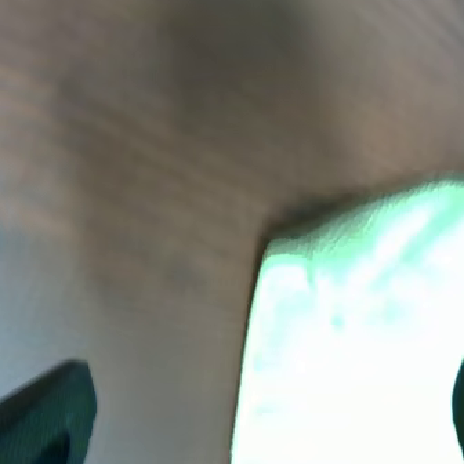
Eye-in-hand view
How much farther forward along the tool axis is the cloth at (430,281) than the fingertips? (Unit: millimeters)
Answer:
175 millimetres
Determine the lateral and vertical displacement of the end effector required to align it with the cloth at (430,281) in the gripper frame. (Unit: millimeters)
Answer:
107 millimetres to the right / 92 millimetres down
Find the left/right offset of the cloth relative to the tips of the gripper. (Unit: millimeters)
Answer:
107 millimetres to the right
